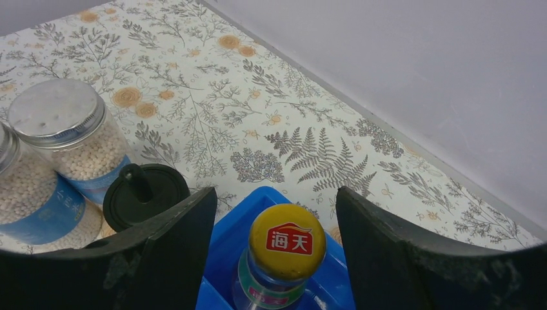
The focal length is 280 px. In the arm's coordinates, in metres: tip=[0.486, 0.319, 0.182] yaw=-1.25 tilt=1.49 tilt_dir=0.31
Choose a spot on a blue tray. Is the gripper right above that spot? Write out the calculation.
Blue tray: at (327, 296)
Where the gripper would land: (259, 270)
Offset right in the picture: about 0.069 m
Offset up in the picture: about -0.024 m
Picture right, in the arm's axes = (cos(yaw), sin(yaw)) = (cos(-1.25), sin(-1.25)) = (0.315, -0.949)
Picture up, in the arm's axes = (-sin(yaw), cos(yaw)) = (0.949, 0.315)
Move = offset right * picture right + offset up * picture up = 0.069 * (0.315, -0.949) + (-0.024) * (0.949, 0.315) = (-0.001, -0.073) m
Target = tip + move = (0.486, 0.319) + (-0.001, -0.073) = (0.485, 0.246) m
Length of the move = sqrt((-0.001)^2 + (-0.073)^2) = 0.073 m
Lined up (within 0.02 m)? 0.073 >= 0.02, so no
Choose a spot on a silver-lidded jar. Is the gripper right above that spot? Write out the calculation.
Silver-lidded jar: at (59, 116)
Where the gripper would land: (259, 270)
Offset right in the picture: about -0.149 m
Offset up in the picture: about 0.063 m
Picture right, in the arm's axes = (cos(yaw), sin(yaw)) = (cos(-1.25), sin(-1.25)) = (0.315, -0.949)
Picture up, in the arm's axes = (-sin(yaw), cos(yaw)) = (0.949, 0.315)
Move = offset right * picture right + offset up * picture up = -0.149 * (0.315, -0.949) + 0.063 * (0.949, 0.315) = (0.013, 0.161) m
Target = tip + move = (0.486, 0.319) + (0.013, 0.161) = (0.499, 0.480) m
Length of the move = sqrt(0.013^2 + 0.161^2) = 0.162 m
Lined up (within 0.02 m)? 0.162 >= 0.02, so no
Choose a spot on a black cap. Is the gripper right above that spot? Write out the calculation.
Black cap: at (149, 188)
Where the gripper would land: (259, 270)
Offset right in the picture: about -0.086 m
Offset up in the picture: about 0.026 m
Picture right, in the arm's axes = (cos(yaw), sin(yaw)) = (cos(-1.25), sin(-1.25)) = (0.315, -0.949)
Picture up, in the arm's axes = (-sin(yaw), cos(yaw)) = (0.949, 0.315)
Move = offset right * picture right + offset up * picture up = -0.086 * (0.315, -0.949) + 0.026 * (0.949, 0.315) = (-0.002, 0.090) m
Target = tip + move = (0.486, 0.319) + (-0.002, 0.090) = (0.484, 0.409) m
Length of the move = sqrt((-0.002)^2 + 0.090^2) = 0.090 m
Lined up (within 0.02 m)? 0.090 >= 0.02, so no
